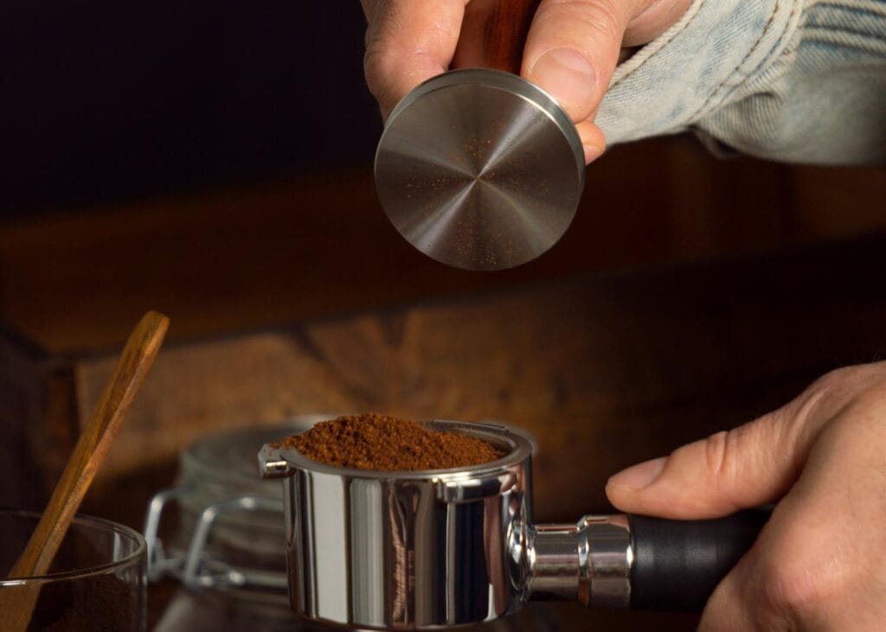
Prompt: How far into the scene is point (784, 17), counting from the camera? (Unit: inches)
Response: I'd say 30.3 inches.

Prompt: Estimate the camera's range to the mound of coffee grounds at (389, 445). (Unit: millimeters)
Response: About 520 millimeters from the camera.

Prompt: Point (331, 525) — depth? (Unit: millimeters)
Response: Depth: 512 millimeters.

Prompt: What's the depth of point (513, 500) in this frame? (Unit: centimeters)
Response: Estimated at 52.3 centimeters.

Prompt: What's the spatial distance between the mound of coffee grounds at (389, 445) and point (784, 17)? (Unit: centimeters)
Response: Looks like 32.7 centimeters.

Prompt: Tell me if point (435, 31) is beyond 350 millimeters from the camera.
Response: yes

